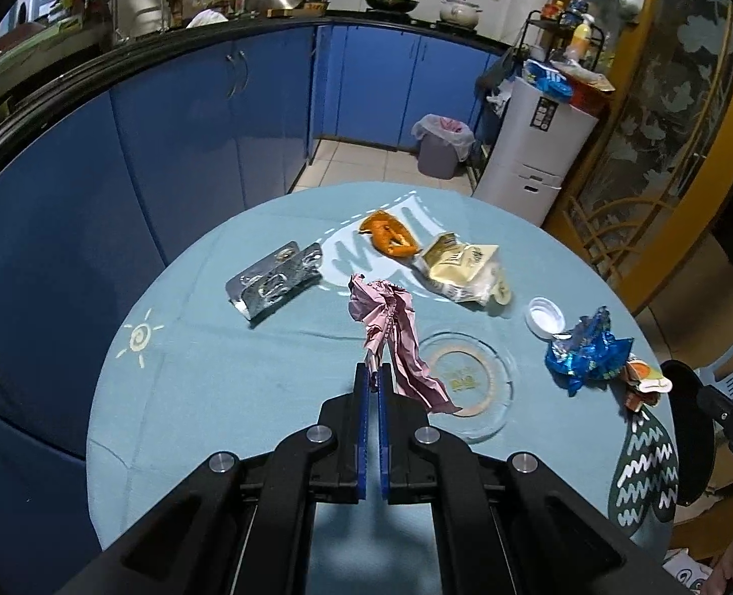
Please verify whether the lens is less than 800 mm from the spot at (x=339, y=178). no
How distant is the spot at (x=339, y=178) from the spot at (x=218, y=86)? It's about 995 mm.
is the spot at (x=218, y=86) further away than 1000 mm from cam no
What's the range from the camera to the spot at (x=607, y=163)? Looks like 871 mm.
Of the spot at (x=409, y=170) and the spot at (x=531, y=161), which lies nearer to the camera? The spot at (x=531, y=161) is nearer.
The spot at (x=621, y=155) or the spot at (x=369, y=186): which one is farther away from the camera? My answer is the spot at (x=621, y=155).
